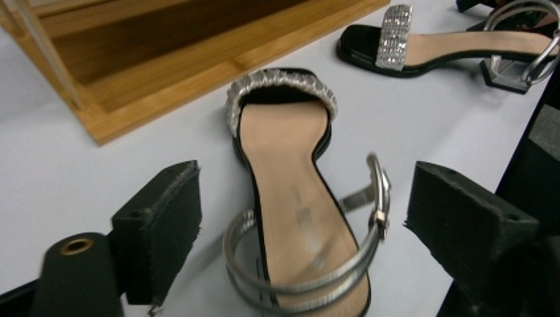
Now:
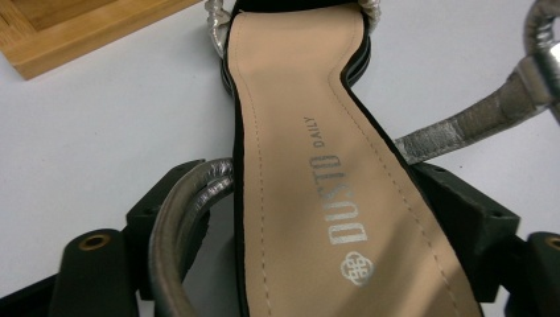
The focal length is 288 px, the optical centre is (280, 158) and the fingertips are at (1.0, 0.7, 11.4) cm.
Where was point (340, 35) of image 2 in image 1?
[311, 124]
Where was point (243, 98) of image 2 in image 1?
[255, 169]
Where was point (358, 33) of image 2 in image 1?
[323, 124]
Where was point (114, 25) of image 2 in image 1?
[159, 109]
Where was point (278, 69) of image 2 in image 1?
[273, 149]
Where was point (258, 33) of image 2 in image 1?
[259, 120]
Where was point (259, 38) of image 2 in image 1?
[260, 126]
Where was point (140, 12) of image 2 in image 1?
[176, 100]
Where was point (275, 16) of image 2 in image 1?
[270, 108]
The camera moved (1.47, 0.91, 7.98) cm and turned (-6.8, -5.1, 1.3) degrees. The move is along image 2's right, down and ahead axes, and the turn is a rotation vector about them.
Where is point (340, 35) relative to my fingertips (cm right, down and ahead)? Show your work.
Match in image 1: (311, 124)
Lens distortion: small
Without the rotation = (311, 124) rotated by (6.8, 5.1, -1.3) degrees = (337, 87)
Shift in y = 87 - 35 = 52 px
Pixels from centre = 87 - 158 = -71 px
Depth = (focal length * move down - pixels from centre * move ahead) / shift = (288 * 0.91 - (-71) * 7.98) / 52 = (262.08 - (-566.58)) / 52 = 828.66 / 52 = 15.9 cm
Right of the camera = (x - centre x) * depth / focal length = (340 - 280) * 15.9 / 288 = 3.3 cm
Down from the camera = (y - centre y) * depth / focal length = (35 - 158) * 15.9 / 288 = -6.8 cm
From the fingertips = (right, down, depth) - fingertips = (3.3, -6.8, 15.9) - (1.0, 0.7, 11.4) = (2.3, -7.5, 4.5) cm
Between the fingers? no
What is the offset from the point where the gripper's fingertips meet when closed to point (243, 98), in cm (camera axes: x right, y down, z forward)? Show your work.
Match in image 1: (255, 169)
Lens distortion: small
Without the rotation = (255, 169) rotated by (6.8, 5.1, -1.3) degrees = (281, 135)
Shift in x = 281 - 243 = 38 px
Pixels from centre = 281 - 280 = 1 px
Depth = (focal length * move right - pixels from centre * move ahead) / shift = (288 * 1.47 - 1 * 7.98) / 38 = (423.36 - 7.98) / 38 = 415.38 / 38 = 10.9 cm
Right of the camera = (x - centre x) * depth / focal length = (243 - 280) * 10.9 / 288 = -1.4 cm
Down from the camera = (y - centre y) * depth / focal length = (98 - 158) * 10.9 / 288 = -2.3 cm
From the fingertips = (right, down, depth) - fingertips = (-1.4, -2.3, 10.9) - (1.0, 0.7, 11.4) = (-2.4, -3.0, -0.5) cm
Between the fingers? no
